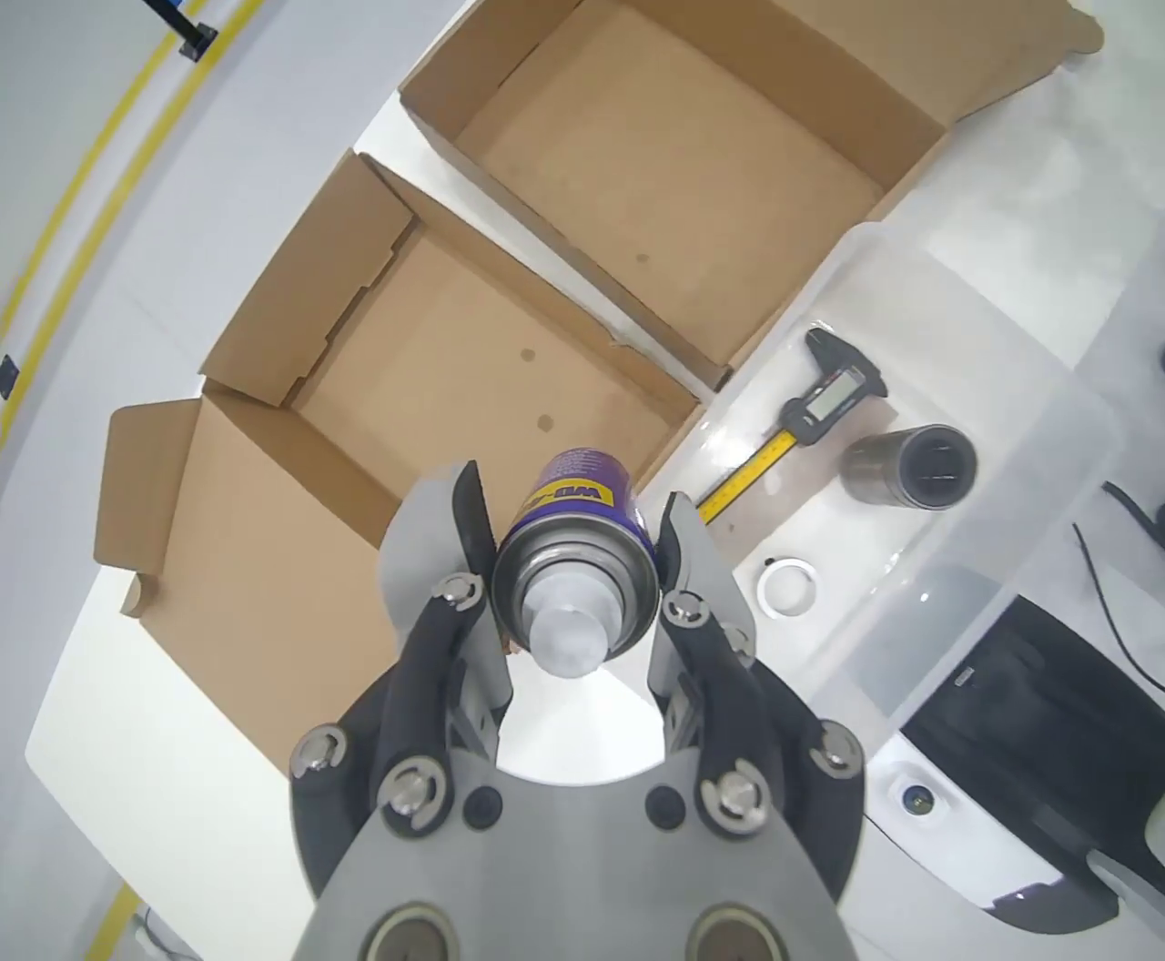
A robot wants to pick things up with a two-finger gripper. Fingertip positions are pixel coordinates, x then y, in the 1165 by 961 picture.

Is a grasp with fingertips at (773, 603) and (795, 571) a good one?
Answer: No

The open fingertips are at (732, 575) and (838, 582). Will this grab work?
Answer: No

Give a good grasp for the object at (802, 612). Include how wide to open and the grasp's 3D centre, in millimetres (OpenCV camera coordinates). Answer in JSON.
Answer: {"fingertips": [[757, 623], [810, 550]], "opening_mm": 69, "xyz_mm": [160, 68, 327]}

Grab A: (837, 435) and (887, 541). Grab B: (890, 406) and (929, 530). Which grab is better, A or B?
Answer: B

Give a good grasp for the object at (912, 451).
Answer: [[905, 414], [912, 523]]

